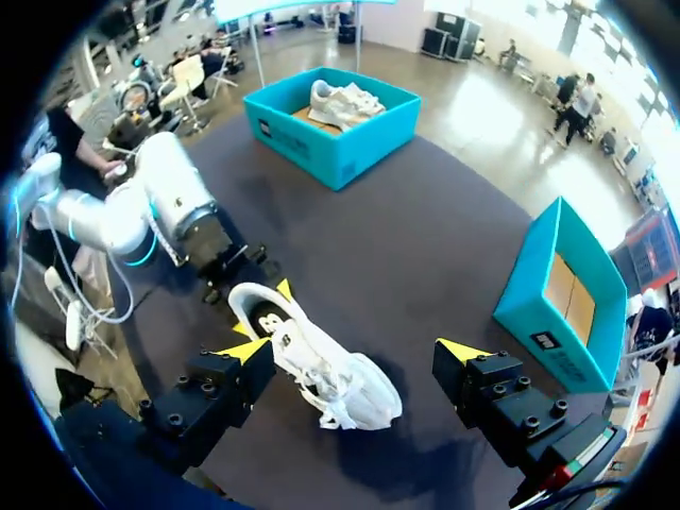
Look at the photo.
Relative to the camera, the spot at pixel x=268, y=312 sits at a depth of 31.5 centimetres.
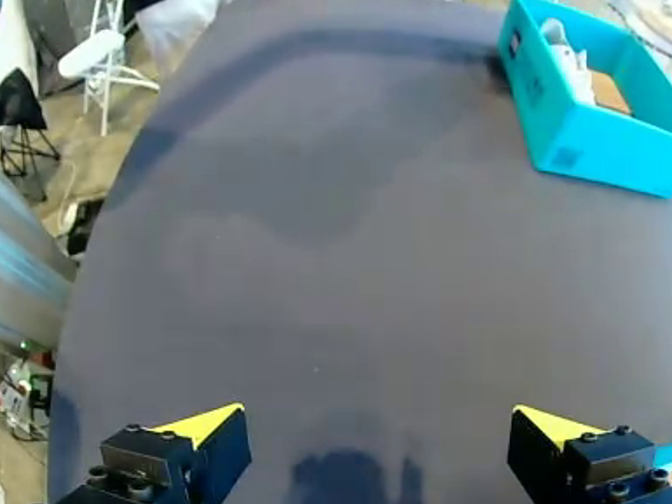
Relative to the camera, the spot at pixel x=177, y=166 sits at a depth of 50.7 centimetres.
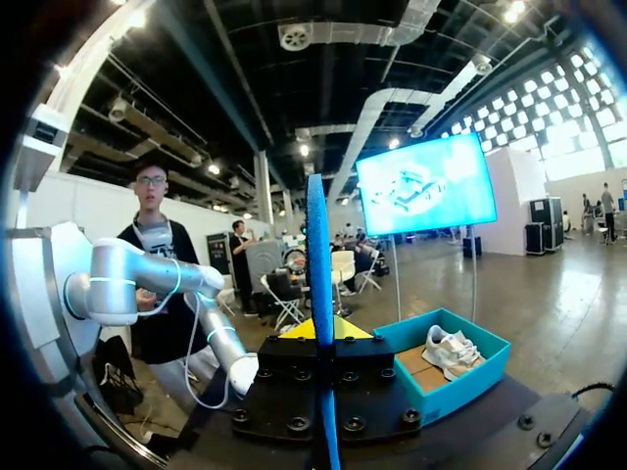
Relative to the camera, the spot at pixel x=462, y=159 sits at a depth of 110.8 centimetres.
